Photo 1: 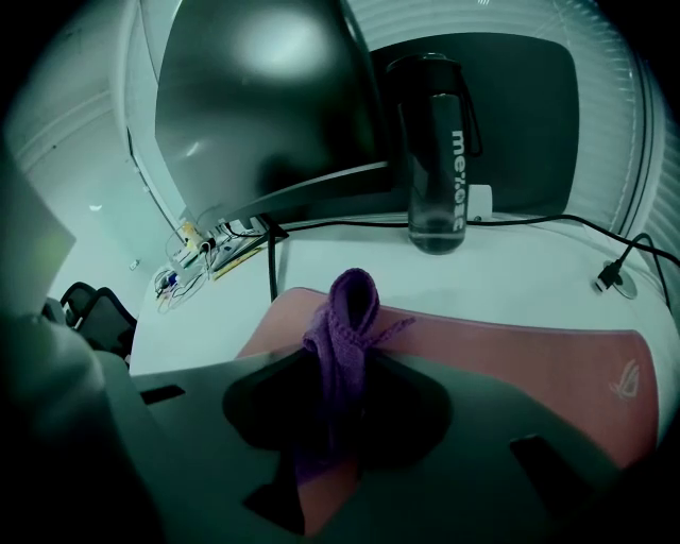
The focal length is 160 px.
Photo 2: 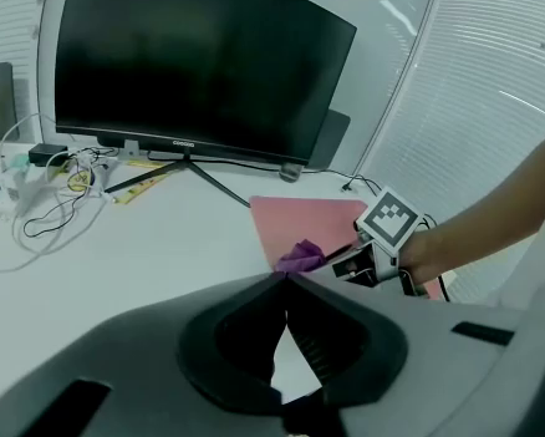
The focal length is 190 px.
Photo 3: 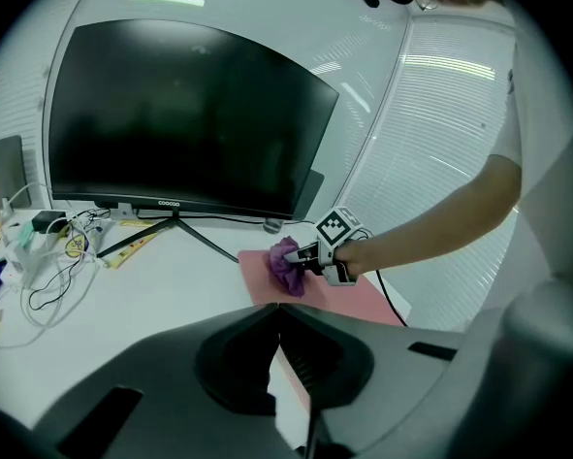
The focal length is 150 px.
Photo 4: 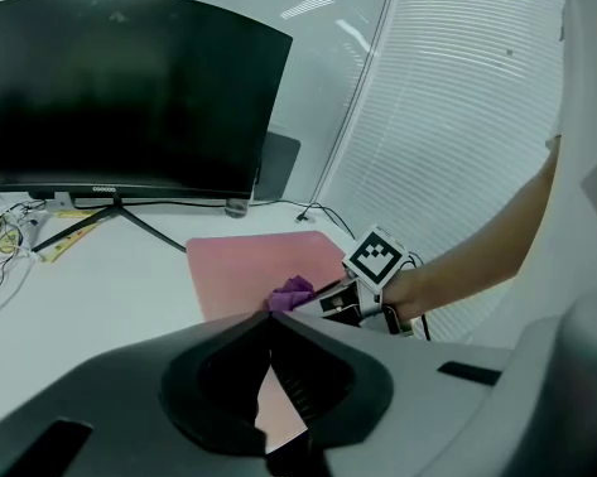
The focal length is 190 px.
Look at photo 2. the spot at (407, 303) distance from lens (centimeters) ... 6.7
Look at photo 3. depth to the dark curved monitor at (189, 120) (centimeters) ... 19.4
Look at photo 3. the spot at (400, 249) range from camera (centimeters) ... 22.2
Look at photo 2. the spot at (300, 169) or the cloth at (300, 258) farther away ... spot at (300, 169)
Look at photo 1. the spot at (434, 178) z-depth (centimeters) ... 12.5
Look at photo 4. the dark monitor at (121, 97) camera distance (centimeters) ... 17.5
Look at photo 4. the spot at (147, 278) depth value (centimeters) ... 27.1
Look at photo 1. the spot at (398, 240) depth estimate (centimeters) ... 22.6
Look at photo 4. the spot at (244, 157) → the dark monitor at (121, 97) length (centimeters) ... 25.6
